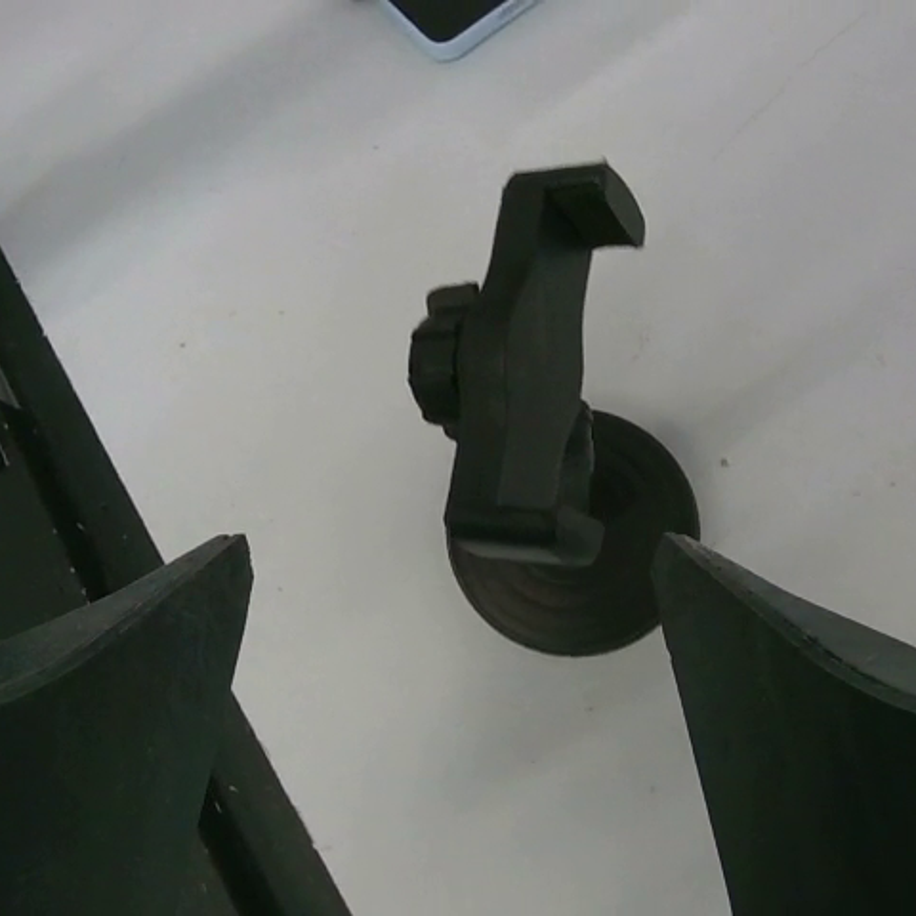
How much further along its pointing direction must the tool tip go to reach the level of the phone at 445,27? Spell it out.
thirty-eight centimetres
